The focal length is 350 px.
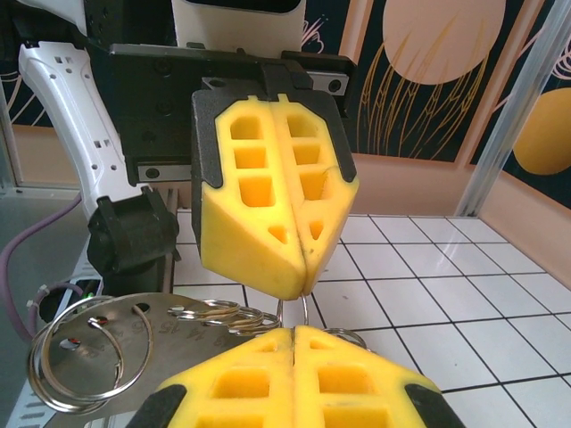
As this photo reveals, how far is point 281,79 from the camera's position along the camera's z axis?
128 mm

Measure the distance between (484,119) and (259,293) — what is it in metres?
0.661

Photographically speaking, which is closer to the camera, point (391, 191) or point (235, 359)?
point (235, 359)

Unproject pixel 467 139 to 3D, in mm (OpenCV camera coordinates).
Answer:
(424, -182, 816)

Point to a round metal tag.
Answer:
[99, 352]

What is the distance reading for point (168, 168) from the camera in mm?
160

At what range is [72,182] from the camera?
2.187 ft

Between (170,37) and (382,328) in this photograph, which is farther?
(382,328)

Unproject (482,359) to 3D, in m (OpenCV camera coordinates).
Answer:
(0.264, 0.190, 0.467)

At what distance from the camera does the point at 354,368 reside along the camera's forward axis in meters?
0.070

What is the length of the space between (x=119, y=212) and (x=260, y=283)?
1.010ft

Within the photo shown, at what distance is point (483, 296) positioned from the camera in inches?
23.05

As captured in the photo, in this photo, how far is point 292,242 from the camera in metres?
0.098

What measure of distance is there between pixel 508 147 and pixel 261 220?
90.3cm

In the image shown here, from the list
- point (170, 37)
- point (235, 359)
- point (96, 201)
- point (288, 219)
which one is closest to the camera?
point (235, 359)

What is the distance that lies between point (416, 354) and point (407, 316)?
67 millimetres

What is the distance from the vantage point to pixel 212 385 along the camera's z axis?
0.215 feet

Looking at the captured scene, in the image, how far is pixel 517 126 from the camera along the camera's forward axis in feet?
2.590
